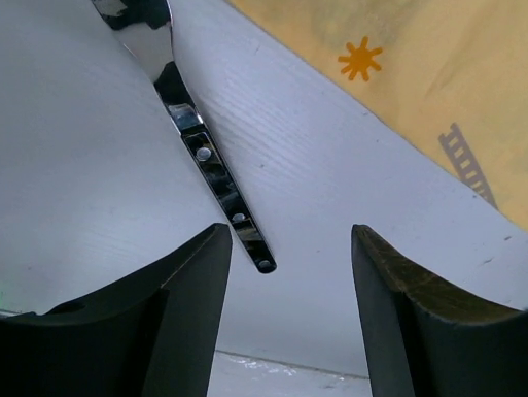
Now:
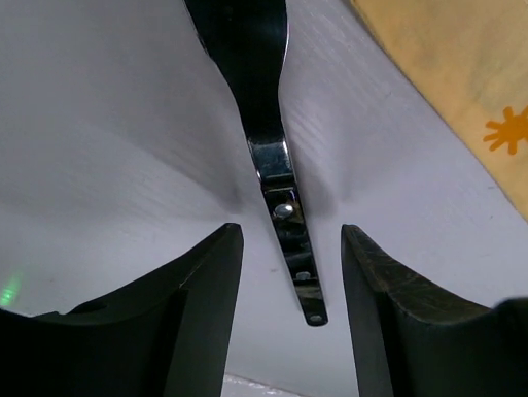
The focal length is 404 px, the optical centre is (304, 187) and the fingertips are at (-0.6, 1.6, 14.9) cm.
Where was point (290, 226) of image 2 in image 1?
[213, 167]
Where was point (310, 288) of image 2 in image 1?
[248, 230]
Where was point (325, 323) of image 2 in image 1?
[274, 268]
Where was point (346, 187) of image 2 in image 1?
[249, 129]
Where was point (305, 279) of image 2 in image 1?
[241, 221]
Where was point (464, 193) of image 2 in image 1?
[347, 122]
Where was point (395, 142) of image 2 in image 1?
[276, 85]
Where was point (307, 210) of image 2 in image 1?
[224, 154]
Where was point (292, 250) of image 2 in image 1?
[222, 192]
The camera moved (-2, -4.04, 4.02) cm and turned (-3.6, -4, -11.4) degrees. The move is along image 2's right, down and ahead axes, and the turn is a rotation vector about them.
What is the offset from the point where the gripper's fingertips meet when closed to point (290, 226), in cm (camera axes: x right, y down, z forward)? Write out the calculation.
Same point in image 1: (213, 167)
Lens distortion: small
Without the rotation = (213, 167) rotated by (3.6, 4, 11.4) degrees = (250, 127)
Disparity in y = 127 - 226 = -99 px
Pixels from centre = 127 - 187 = -60 px
Depth = (focal length × move down - pixels from centre × move ahead) / disparity = (404 × (-4.04) - (-60) × 4.02) / (-99) = (-1632.16 - (-241.2)) / (-99) = -1390.96 / (-99) = 14.1 cm
Right of the camera = (x - centre x) × depth / focal length = (290 - 304) × 14.1 / 404 = -0.5 cm
Down from the camera = (y - centre y) × depth / focal length = (226 - 187) × 14.1 / 404 = 1.4 cm
From the fingertips = (right, down, depth) - fingertips = (-0.5, 1.4, 14.1) - (-0.6, 1.6, 14.9) = (0.1, -0.2, -0.8) cm
Is that point where the fingertips would close? yes
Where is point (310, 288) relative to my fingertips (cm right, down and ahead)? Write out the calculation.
Same point in image 1: (248, 230)
Lens distortion: small
Without the rotation = (248, 230) rotated by (3.6, 4, 11.4) degrees = (272, 195)
Disparity in y = 195 - 288 = -93 px
Pixels from centre = 195 - 187 = 8 px
Depth = (focal length × move down - pixels from centre × move ahead) / disparity = (404 × (-4.04) - 8 × 4.02) / (-93) = (-1632.16 - 32.16) / (-93) = -1664.32 / (-93) = 17.9 cm
Right of the camera = (x - centre x) × depth / focal length = (310 - 304) × 17.9 / 404 = 0.3 cm
Down from the camera = (y - centre y) × depth / focal length = (288 - 187) × 17.9 / 404 = 4.5 cm
From the fingertips = (right, down, depth) - fingertips = (0.3, 4.5, 17.9) - (-0.6, 1.6, 14.9) = (0.9, 2.9, 3.0) cm
Is that point where the fingertips would close? no
